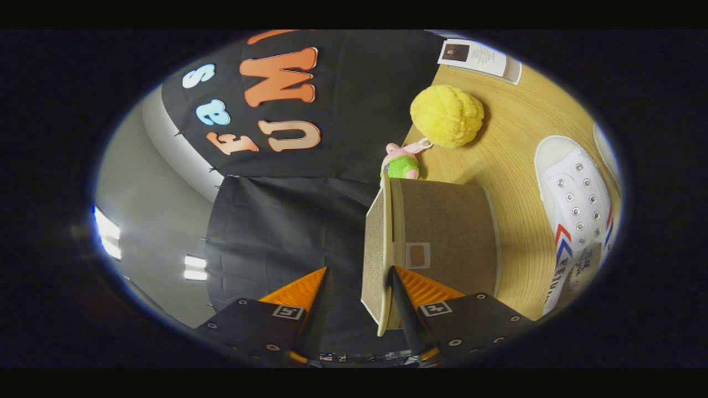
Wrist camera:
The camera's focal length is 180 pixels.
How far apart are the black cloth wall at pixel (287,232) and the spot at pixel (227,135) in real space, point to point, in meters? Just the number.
0.772
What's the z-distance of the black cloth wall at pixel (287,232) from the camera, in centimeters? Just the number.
104.8
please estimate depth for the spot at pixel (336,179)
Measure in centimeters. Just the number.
120.2
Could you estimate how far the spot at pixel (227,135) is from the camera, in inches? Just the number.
29.1
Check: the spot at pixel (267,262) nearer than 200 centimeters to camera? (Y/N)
Y
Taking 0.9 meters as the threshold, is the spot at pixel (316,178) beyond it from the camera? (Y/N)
Y
